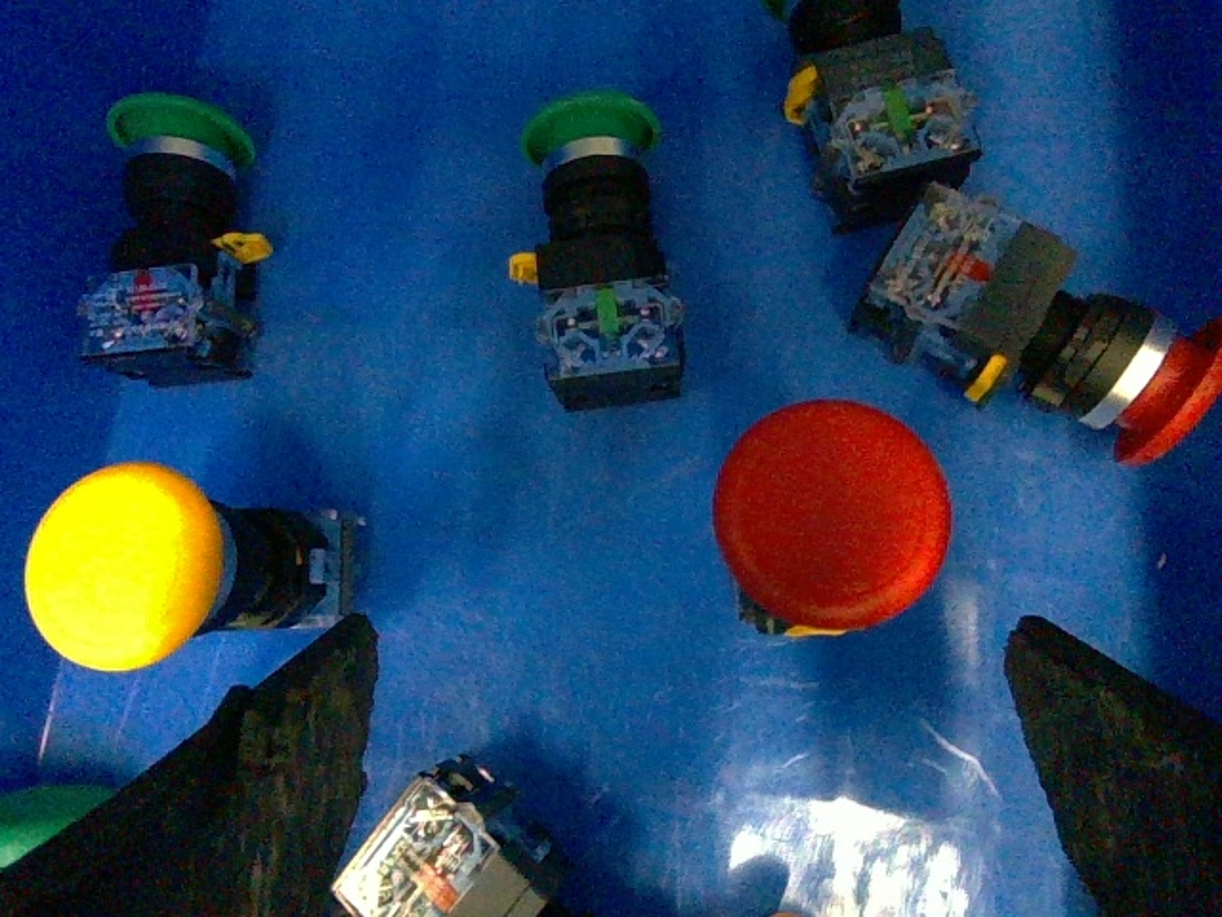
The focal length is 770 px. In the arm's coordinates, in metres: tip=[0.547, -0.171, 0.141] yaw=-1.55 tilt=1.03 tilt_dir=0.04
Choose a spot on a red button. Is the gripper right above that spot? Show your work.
Red button: pixel (831, 514)
Where the gripper would land: (650, 741)
Offset right in the image: about 0.025 m
Offset up in the image: about 0.019 m
Image right, in the arm's axes = (cos(yaw), sin(yaw)) = (cos(-1.55), sin(-1.55)) = (0.021, -1.000)
Image up, in the arm's axes = (-sin(yaw), cos(yaw)) = (1.000, 0.021)
Move = offset right * image right + offset up * image up = 0.025 * (0.021, -1.000) + 0.019 * (1.000, 0.021) = (0.020, -0.025) m
Target = tip + move = (0.547, -0.171) + (0.020, -0.025) = (0.567, -0.196) m
Length of the move = sqrt(0.020^2 + (-0.025)^2) = 0.032 m
Lined up (within 0.02 m)? 0.032 >= 0.02, so no
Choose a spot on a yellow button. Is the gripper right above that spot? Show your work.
Yellow button: pixel (126, 564)
Where the gripper would land: (650, 741)
Offset right in the image: about -0.092 m
Offset up in the image: about 0.017 m
Image right, in the arm's axes = (cos(yaw), sin(yaw)) = (cos(-1.55), sin(-1.55)) = (0.021, -1.000)
Image up, in the arm's axes = (-sin(yaw), cos(yaw)) = (1.000, 0.021)
Move = offset right * image right + offset up * image up = -0.092 * (0.021, -1.000) + 0.017 * (1.000, 0.021) = (0.015, 0.092) m
Target = tip + move = (0.547, -0.171) + (0.015, 0.092) = (0.562, -0.079) m
Length of the move = sqrt(0.015^2 + 0.092^2) = 0.093 m
Lined up (within 0.02 m)? 0.093 >= 0.02, so no
